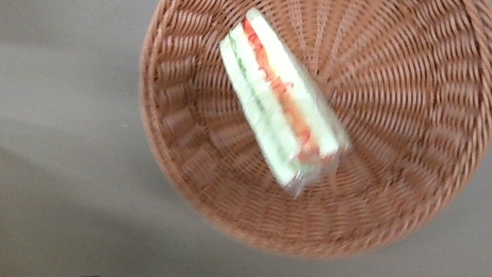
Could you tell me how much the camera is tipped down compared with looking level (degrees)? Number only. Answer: 72
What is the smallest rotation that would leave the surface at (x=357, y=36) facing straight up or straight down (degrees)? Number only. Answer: 7
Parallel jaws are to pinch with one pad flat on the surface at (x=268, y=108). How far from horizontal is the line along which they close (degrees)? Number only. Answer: 45
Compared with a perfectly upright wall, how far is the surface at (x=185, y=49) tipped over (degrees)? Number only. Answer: 28
